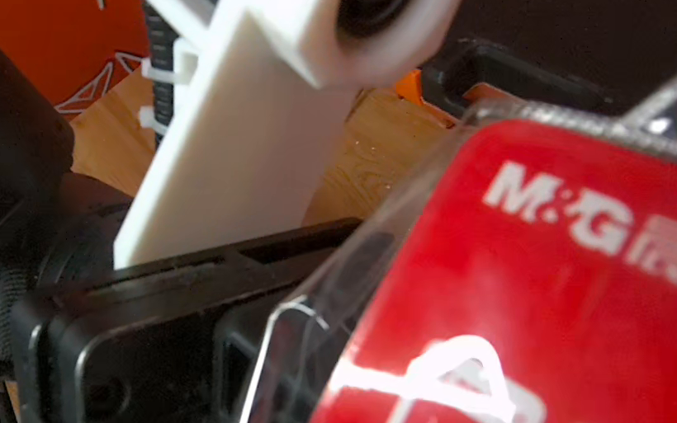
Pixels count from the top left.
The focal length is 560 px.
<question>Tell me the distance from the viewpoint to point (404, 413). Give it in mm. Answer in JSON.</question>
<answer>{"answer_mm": 68}</answer>
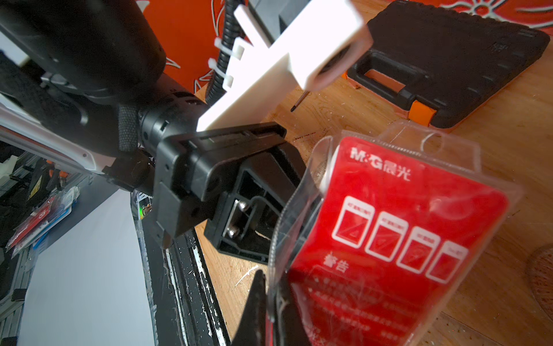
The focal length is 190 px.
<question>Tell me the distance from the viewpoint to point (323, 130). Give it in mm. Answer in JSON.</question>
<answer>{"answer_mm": 410}</answer>
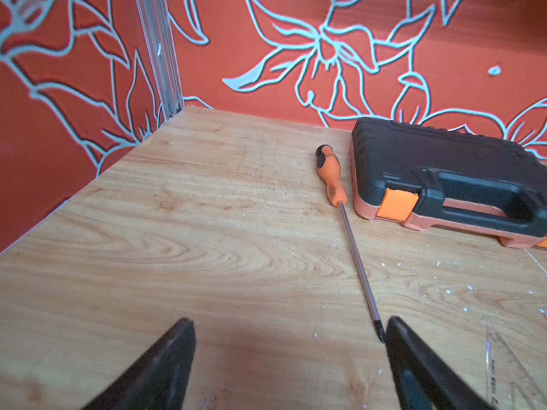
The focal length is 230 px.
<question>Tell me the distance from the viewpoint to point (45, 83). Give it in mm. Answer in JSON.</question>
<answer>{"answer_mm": 278}</answer>
